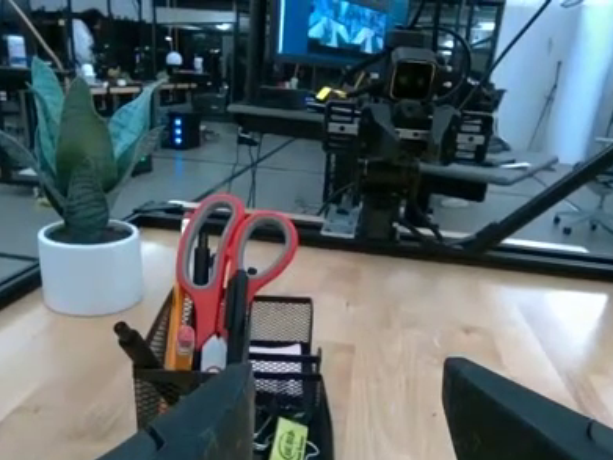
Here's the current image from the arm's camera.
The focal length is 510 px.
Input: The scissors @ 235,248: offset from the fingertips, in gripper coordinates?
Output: 4.9 cm left; 2.8 cm down; 20.2 cm forward.
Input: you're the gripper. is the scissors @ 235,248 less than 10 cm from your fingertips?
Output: No.
